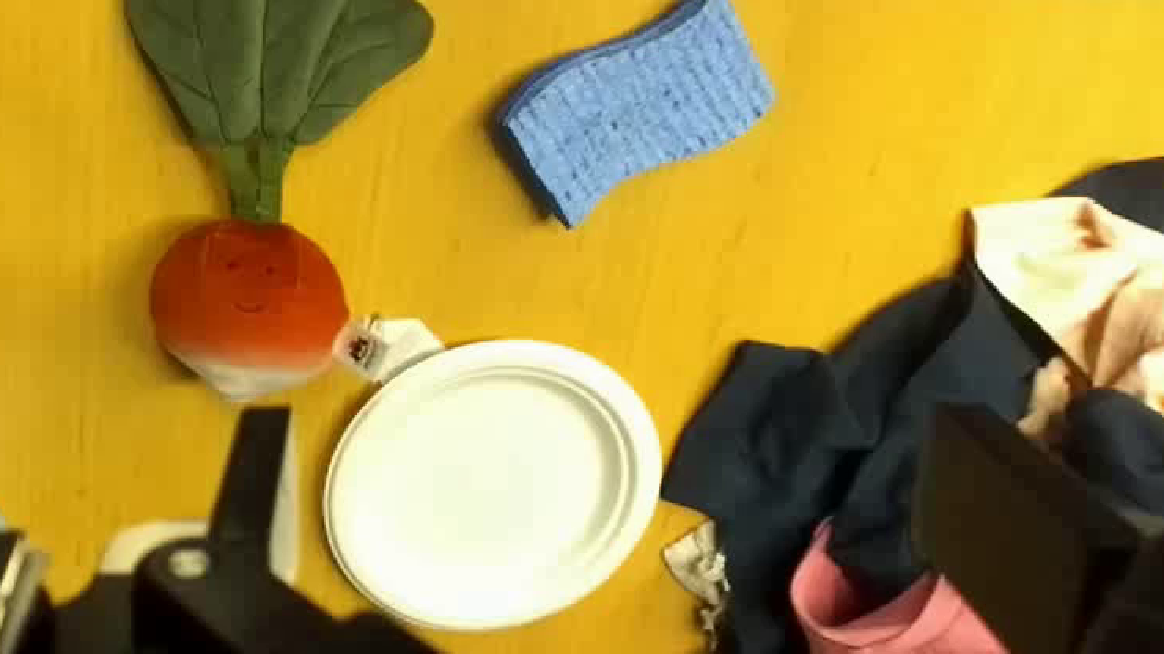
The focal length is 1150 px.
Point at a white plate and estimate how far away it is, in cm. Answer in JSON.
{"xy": [494, 486], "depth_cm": 59.8}
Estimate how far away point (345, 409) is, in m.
0.571
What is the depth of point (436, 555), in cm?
61.1
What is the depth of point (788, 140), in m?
0.544
